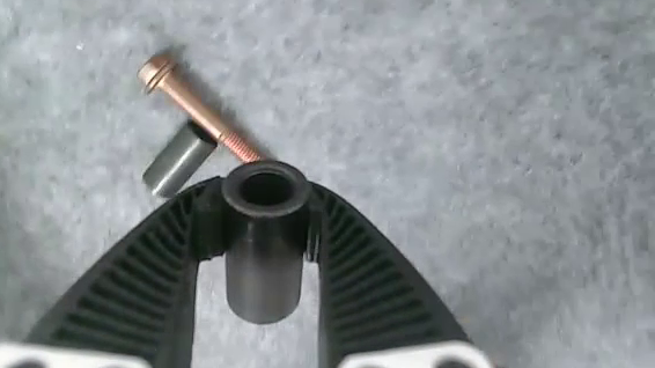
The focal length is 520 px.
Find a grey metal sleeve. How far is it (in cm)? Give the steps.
Pixel: (190, 147)
Endpoints: (151, 192), (204, 130)
Span in pixels = √((204 − 151)² + (192 − 130)²) = 82 px
True span ≈ 3.8 cm
Depth = focal length × true span ÷ span in pixels = 520 × 3.8 ÷ 82 = 24.1 cm
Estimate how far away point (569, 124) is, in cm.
22.8
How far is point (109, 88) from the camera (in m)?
0.248
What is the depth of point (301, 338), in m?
0.264
